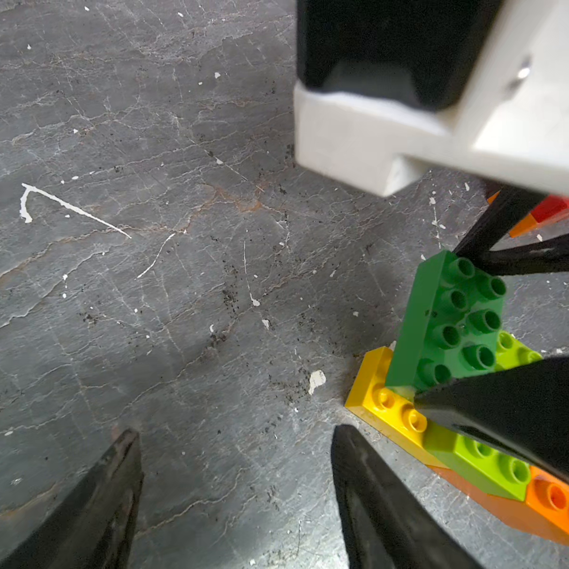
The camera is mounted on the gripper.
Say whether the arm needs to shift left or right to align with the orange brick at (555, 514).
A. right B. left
A.
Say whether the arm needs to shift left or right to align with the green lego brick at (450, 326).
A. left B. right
B.
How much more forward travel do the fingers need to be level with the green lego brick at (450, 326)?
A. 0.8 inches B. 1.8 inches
B.
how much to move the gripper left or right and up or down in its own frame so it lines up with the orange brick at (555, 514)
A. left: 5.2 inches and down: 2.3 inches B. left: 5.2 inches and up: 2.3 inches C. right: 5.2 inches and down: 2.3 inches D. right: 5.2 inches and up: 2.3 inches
C.
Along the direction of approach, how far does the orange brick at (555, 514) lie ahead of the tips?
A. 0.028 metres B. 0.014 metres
B.
